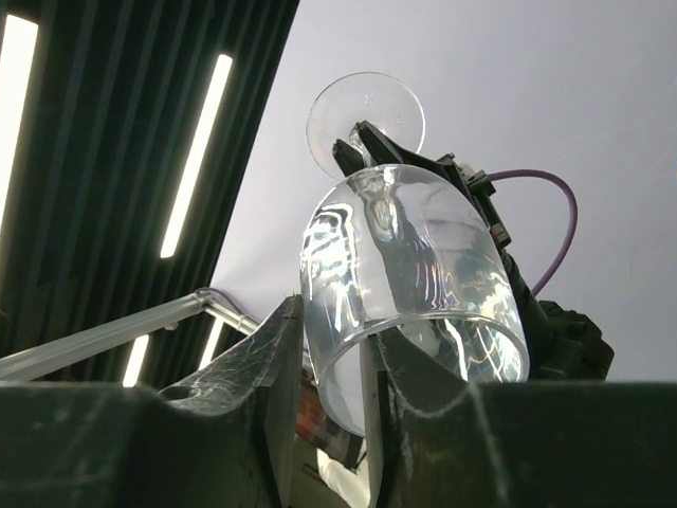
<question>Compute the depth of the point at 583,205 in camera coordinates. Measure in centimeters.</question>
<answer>72.5</answer>
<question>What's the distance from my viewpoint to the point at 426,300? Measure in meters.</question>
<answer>0.122</answer>
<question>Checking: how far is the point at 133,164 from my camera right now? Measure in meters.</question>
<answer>2.231</answer>
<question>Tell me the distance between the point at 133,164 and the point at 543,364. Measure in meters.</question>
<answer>2.292</answer>
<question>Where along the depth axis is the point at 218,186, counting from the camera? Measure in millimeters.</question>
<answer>2846</answer>
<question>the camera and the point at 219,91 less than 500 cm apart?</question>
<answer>Yes</answer>
